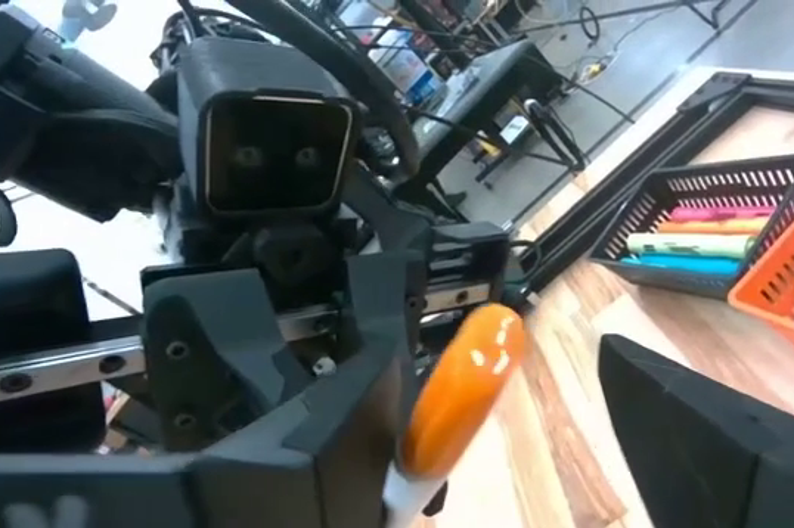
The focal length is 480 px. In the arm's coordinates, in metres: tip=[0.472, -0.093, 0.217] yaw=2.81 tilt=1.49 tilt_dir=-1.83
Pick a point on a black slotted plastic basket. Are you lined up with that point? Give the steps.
Black slotted plastic basket: pixel (756, 182)
Going straight down, the gripper lands: below the picture
Gap right in the picture ≈ 0.141 m
Gap up in the picture ≈ 0.270 m
Picture right, in the arm's axes = (cos(yaw), sin(yaw)) = (cos(2.81), sin(2.81)) = (-0.946, 0.326)
Picture up, in the arm's axes = (-sin(yaw), cos(yaw)) = (-0.326, -0.946)
Move = gap right × picture right + gap up × picture up = 0.141 × (-0.946, 0.326) + 0.270 × (-0.326, -0.946) = (-0.221, -0.209) m
New position = tip + move = (0.472, -0.093) + (-0.221, -0.209) = (0.251, -0.302) m
Distance to move = √((-0.221)² + (-0.209)²) = 0.304 m
Lined up (within 0.02 m)? 0.304 ≥ 0.02, so no
